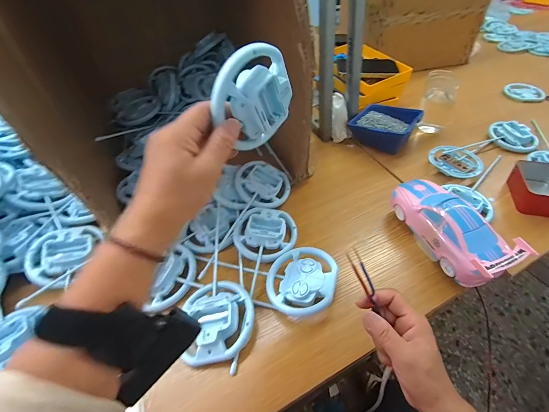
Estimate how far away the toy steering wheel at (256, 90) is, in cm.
28.5
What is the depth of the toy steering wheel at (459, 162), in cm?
60.5
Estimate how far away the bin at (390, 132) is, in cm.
68.1
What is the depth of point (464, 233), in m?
0.40
